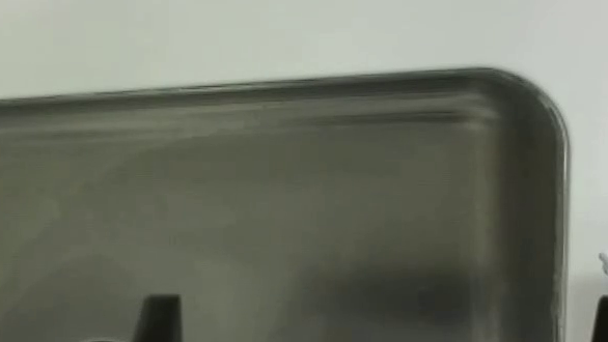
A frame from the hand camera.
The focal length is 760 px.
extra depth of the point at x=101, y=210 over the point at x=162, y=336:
51.5 cm
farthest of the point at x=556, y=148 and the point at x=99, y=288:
the point at x=99, y=288
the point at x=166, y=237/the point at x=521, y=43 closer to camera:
the point at x=521, y=43
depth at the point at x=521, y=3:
46.3 cm
